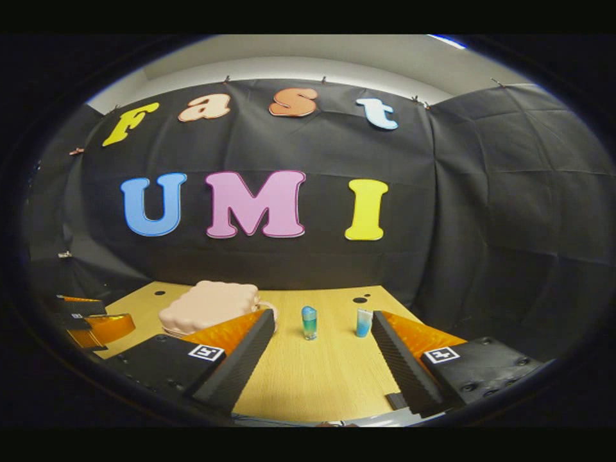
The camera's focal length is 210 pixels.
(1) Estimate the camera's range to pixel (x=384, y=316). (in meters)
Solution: roughly 0.125 m
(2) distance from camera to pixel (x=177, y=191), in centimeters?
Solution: roughly 65.6 cm
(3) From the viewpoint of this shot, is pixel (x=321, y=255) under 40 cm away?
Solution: no
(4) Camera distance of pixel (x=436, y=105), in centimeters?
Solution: roughly 80.2 cm
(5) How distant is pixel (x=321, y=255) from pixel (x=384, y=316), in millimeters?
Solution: roughly 676 mm
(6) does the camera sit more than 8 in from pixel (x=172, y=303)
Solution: yes
